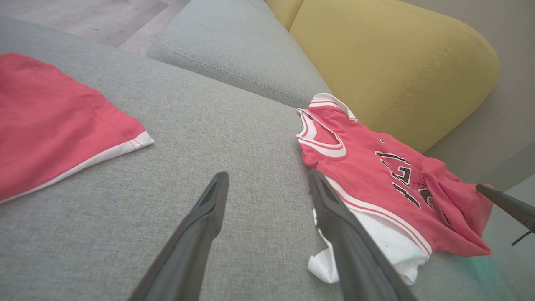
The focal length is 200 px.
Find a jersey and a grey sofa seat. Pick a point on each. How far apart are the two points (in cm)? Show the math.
Jersey: pixel (420, 211), depth ≈ 23.7 cm
Grey sofa seat: pixel (225, 40), depth ≈ 53.8 cm
Difference across the image ≈ 48.0 cm
Depth difference = 53.8 - 23.7 = 30.1 cm
Straight-line distance = √(difference across the image² + depth difference²) = √(48.0² + 30.1²) = 56.7 cm
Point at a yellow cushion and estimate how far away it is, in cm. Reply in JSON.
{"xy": [407, 65], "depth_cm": 52.7}
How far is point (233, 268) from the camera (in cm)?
14.0
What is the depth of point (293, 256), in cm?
16.4
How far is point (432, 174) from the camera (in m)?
0.312
